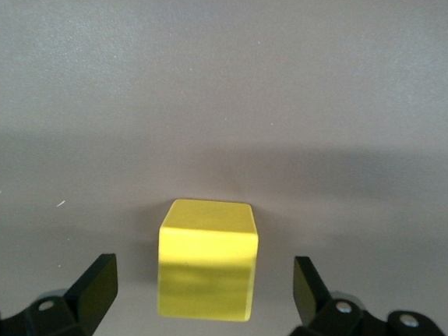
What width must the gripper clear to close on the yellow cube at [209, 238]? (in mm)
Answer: Approx. 49 millimeters
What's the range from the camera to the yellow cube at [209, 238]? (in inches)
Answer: Approx. 6.0 inches
